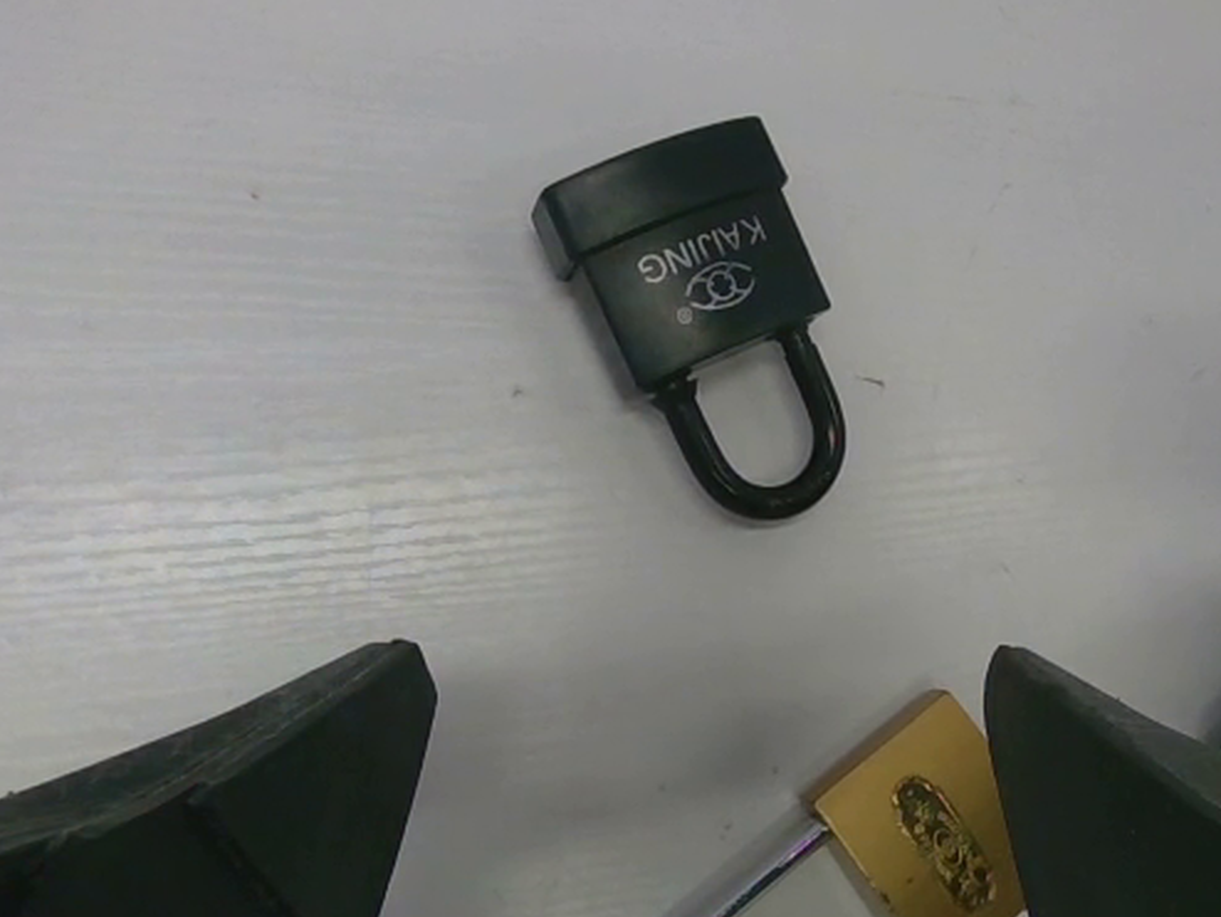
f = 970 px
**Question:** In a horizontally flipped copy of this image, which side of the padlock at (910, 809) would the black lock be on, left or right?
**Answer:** Right.

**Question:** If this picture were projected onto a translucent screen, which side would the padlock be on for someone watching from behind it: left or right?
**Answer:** Left.

